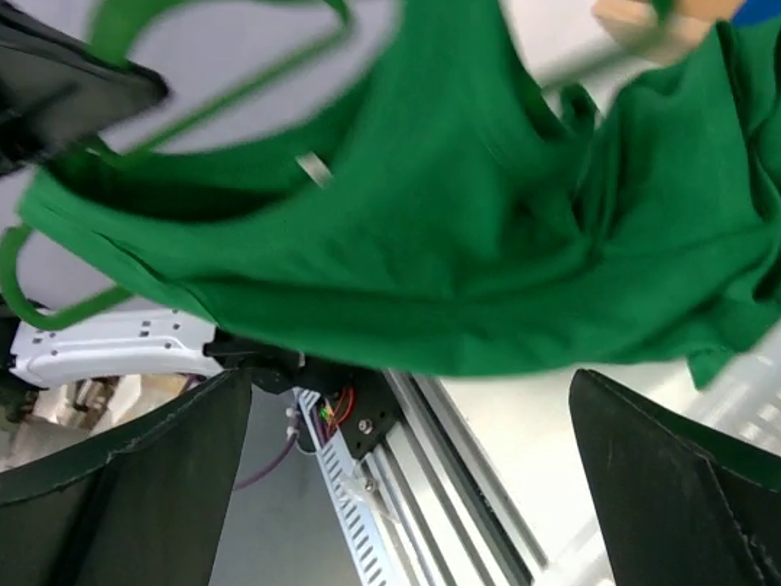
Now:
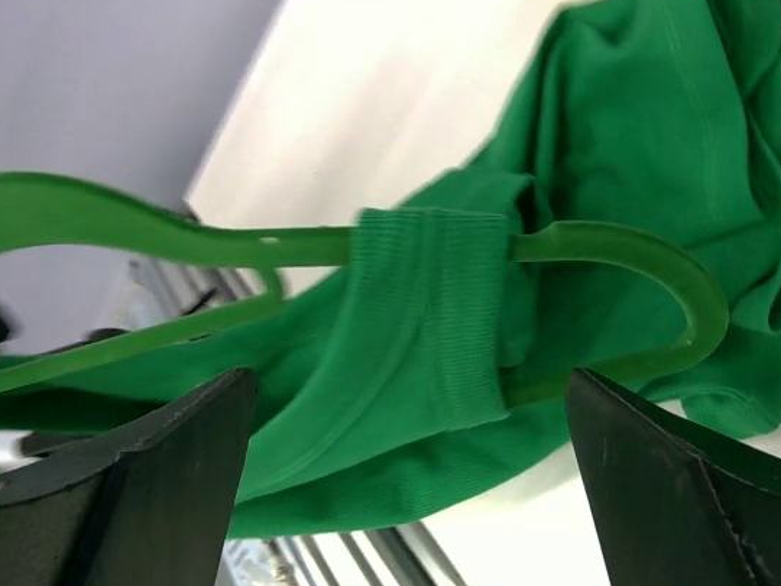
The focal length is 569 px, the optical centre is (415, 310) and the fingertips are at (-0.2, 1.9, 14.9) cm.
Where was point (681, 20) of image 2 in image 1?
[710, 85]
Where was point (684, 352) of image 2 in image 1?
[688, 313]
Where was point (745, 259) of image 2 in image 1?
[741, 251]
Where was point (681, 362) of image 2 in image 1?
[684, 319]
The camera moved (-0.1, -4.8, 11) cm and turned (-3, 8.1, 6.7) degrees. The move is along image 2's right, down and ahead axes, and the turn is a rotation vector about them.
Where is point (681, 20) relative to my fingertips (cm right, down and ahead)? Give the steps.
Same point in image 1: (710, 85)
Lens distortion: small
Without the rotation = (710, 85) rotated by (3, -8.1, -6.7) degrees = (592, 36)
Disparity in x = 592 − 681 = -89 px
Pixels from centre = 592 − 415 = 177 px
Depth = (focal length × move right − pixels from centre × move ahead) ÷ disparity = (569 × (-0.1) − 177 × 11) ÷ (-89) = (-56.9 − 1947) ÷ (-89) = -2003.9 ÷ (-89) = 22.5 cm
Right of the camera ≈ 10.8 cm
Down from the camera ≈ -11.6 cm
From the fingertips = (right, down, depth) − fingertips = (10.8, -11.6, 22.5) − (-0.2, 1.9, 14.9) = (11.0, -13.5, 7.6) cm
Would closing now pinch that exact spot? no
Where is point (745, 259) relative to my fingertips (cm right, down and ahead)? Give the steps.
Same point in image 1: (741, 251)
Lens distortion: small
Without the rotation = (741, 251) rotated by (3, -8.1, -6.7) degrees = (634, 195)
Disparity in x = 634 − 745 = -111 px
Pixels from centre = 634 − 415 = 219 px
Depth = (focal length × move right − pixels from centre × move ahead) ÷ disparity = (569 × (-0.1) − 219 × 11) ÷ (-111) = (-56.9 − 2409) ÷ (-111) = -2465.9 ÷ (-111) = 22.2 cm
Right of the camera ≈ 13.0 cm
Down from the camera ≈ -2.0 cm
From the fingertips = (right, down, depth) − fingertips = (13.0, -2.0, 22.2) − (-0.2, 1.9, 14.9) = (13.2, -3.9, 7.3) cm
Would closing now pinch that exact spot? no
